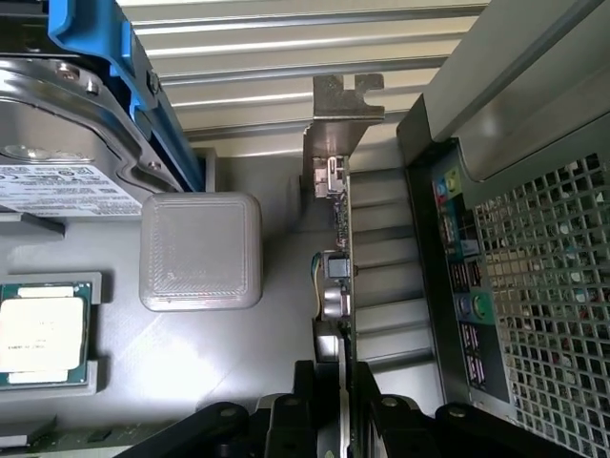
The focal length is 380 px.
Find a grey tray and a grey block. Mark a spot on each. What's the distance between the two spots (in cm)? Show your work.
Grey tray: at (238, 364), depth ≈ 21.7 cm
Grey block: at (200, 252), depth ≈ 8.9 cm
Offset across the image ≈ 7.3 cm
Depth offset = 21.7 − 8.9 = 12.8 cm
Total distance = √(offset across the image² + depth offset²) = √(7.3² + 12.8²) = 14.7 cm
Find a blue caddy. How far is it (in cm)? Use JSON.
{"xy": [66, 143], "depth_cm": 11.3}
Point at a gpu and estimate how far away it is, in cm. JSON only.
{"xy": [339, 276], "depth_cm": 13.3}
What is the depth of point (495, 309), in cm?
18.5
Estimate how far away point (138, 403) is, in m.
0.207
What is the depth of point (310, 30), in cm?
26.8
